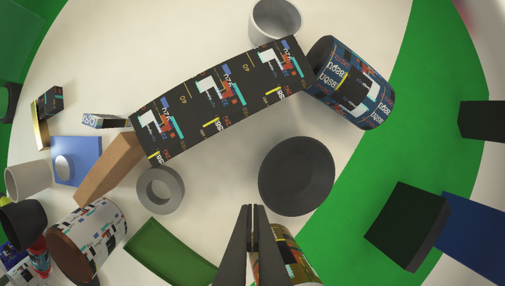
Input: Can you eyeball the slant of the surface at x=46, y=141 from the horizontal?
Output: About 90 deg.
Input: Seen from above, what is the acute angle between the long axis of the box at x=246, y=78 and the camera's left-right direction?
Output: About 27 deg.
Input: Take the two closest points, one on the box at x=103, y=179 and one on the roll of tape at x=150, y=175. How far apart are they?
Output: About 1.6 cm.
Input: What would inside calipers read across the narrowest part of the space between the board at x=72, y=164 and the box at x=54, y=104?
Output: About 3.1 cm.
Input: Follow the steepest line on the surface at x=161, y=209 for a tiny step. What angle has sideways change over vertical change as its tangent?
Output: About 90 deg.
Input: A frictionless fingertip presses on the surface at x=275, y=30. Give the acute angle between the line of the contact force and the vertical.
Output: About 0 deg.
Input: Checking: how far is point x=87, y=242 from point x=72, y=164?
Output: About 12.7 cm.
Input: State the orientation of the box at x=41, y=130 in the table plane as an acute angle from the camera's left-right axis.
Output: About 70 deg.
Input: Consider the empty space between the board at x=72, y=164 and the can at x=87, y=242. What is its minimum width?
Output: About 1.0 cm.
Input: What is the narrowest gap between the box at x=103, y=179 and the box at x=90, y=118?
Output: About 2.2 cm.
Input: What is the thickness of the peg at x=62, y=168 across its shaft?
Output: About 3.8 cm.
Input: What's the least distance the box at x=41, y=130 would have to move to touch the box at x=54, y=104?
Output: About 0.4 cm.
